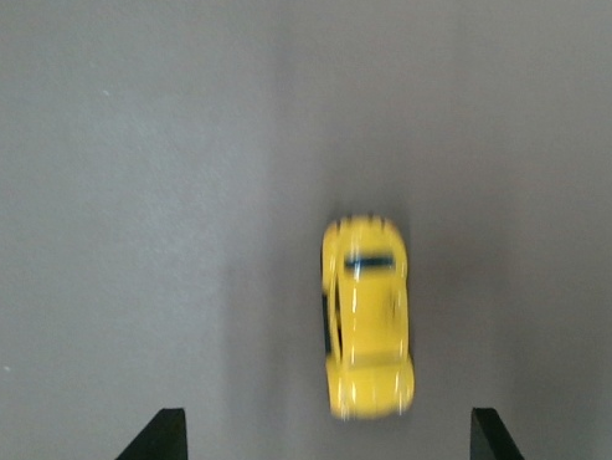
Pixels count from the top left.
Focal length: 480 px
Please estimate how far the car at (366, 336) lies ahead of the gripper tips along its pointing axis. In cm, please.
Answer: 6.2
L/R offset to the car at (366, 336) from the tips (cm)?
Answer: 1.3 right
